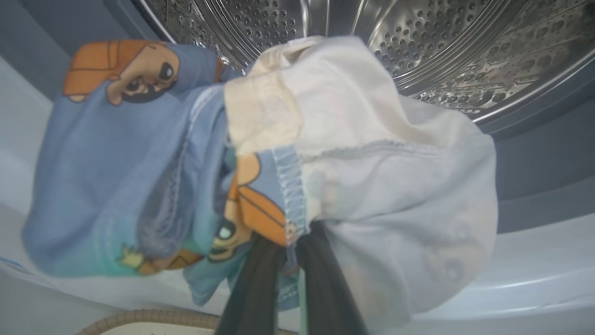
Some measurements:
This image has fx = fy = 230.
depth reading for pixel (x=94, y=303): 0.203 m
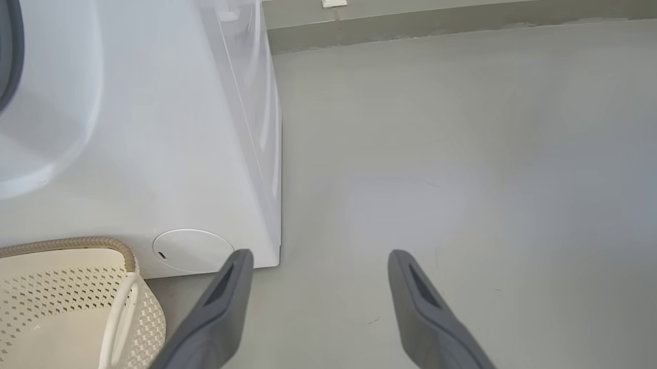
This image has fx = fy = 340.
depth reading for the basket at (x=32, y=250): 0.387 m
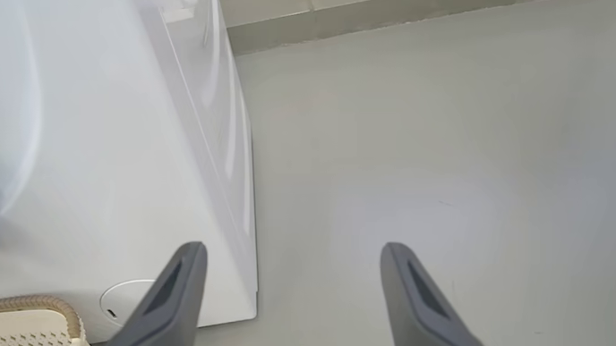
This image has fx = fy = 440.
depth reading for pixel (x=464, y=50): 0.879 m
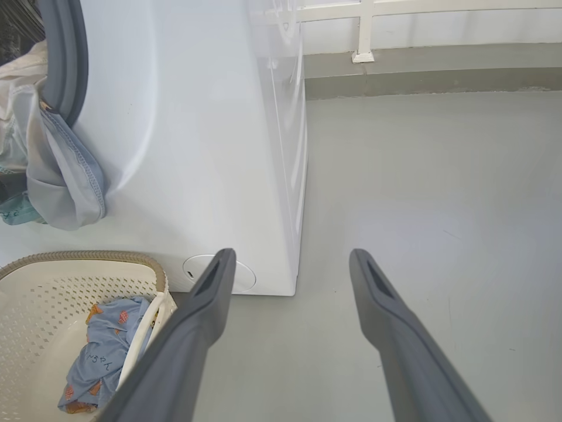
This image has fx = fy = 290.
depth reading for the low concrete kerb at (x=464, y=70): 0.787 m
